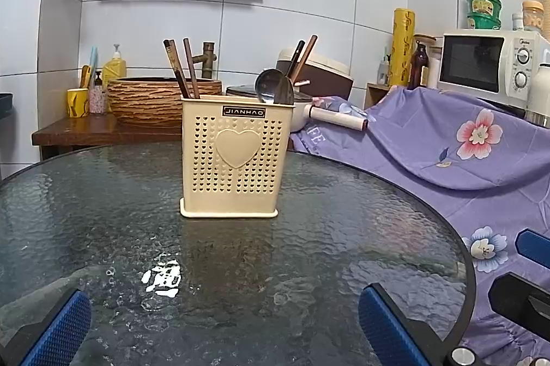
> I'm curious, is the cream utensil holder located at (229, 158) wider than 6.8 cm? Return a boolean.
true
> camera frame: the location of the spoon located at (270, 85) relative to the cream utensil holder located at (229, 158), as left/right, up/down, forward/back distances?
right: 5.8 cm, up: 10.7 cm, forward: 2.7 cm
